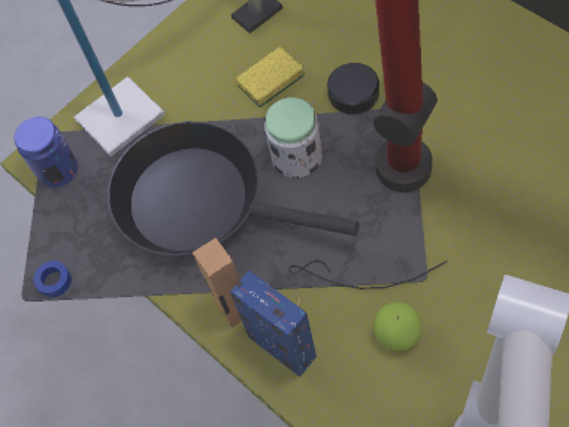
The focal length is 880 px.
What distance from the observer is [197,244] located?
4.465 ft

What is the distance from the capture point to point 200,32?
1564mm

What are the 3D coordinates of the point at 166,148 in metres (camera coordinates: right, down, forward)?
(-0.194, -0.107, 1.438)

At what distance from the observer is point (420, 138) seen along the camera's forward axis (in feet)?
4.207

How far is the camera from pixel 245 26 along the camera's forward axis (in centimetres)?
153.9

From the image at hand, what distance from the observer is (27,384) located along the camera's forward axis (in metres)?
2.288

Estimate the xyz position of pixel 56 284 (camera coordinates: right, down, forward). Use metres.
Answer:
(-0.350, 0.109, 1.337)

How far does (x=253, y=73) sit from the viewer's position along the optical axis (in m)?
1.479

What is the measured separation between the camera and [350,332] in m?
1.276

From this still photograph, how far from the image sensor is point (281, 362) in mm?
1259

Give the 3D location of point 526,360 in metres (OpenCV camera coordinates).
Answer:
(0.226, 0.138, 0.828)

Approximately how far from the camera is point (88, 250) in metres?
1.380
